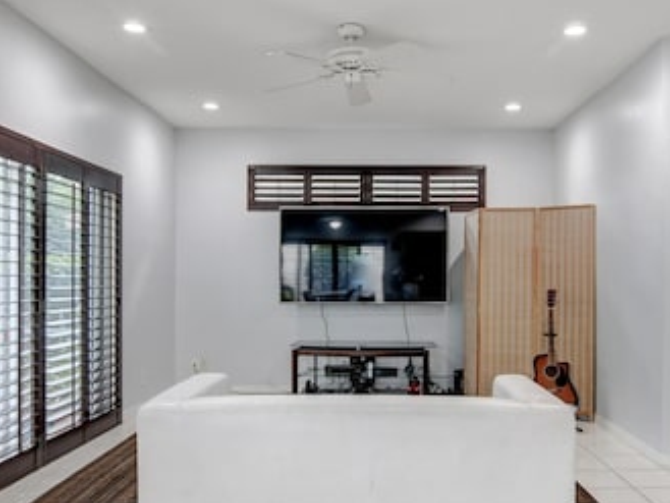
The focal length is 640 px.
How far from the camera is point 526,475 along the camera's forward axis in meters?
2.57

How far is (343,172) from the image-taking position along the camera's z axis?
21.9ft

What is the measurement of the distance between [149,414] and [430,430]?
1167 millimetres

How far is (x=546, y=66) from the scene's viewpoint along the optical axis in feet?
15.2

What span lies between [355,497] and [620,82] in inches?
151

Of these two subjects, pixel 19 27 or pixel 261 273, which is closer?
pixel 19 27

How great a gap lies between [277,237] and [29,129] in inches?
117

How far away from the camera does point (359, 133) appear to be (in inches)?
263

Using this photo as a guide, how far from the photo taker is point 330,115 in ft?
20.3

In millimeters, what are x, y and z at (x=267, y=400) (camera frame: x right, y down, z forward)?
(-277, 635, 2735)

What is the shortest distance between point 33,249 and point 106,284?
3.49 ft

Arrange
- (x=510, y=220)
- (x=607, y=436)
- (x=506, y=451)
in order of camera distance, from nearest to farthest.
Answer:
(x=506, y=451) → (x=607, y=436) → (x=510, y=220)

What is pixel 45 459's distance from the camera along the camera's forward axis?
13.9 ft

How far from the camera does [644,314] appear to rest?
4.35 metres

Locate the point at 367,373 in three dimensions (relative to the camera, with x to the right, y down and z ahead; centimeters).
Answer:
(34, 121, 629)

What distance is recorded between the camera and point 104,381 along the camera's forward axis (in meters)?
5.09

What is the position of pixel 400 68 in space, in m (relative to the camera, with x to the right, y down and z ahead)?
(0.48, -1.32, 4.59)

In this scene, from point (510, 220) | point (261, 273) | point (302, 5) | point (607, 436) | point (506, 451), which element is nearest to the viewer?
point (506, 451)

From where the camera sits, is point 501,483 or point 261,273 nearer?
point 501,483

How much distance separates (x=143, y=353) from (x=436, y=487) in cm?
387

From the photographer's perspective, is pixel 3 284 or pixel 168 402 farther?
pixel 3 284

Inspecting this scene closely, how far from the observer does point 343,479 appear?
264cm

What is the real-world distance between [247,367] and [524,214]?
3202mm
